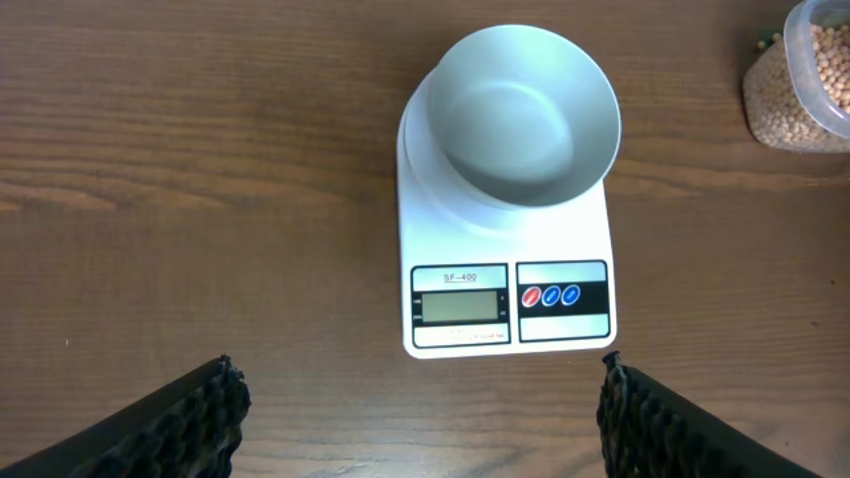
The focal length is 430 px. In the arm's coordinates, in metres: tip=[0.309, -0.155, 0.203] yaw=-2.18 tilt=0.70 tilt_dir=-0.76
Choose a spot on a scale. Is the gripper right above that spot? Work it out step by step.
Scale: at (509, 263)
Where the gripper would land: (386, 359)
Error right in the picture ≈ 0.081 m
Error up in the picture ≈ 0.066 m
Picture right, in the arm's axes = (cos(yaw), sin(yaw)) = (cos(-2.18), sin(-2.18)) = (-0.572, -0.820)
Picture up, in the arm's axes = (-sin(yaw), cos(yaw)) = (0.820, -0.572)
Move = error right × picture right + error up × picture up = 0.081 × (-0.572, -0.820) + 0.066 × (0.820, -0.572) = (0.008, -0.104) m
New position = tip + move = (0.309, -0.155) + (0.008, -0.104) = (0.317, -0.259) m
Distance to move = √(0.008² + (-0.104)²) = 0.104 m
Lined up (within 0.02 m)? 0.104 ≥ 0.02, so no
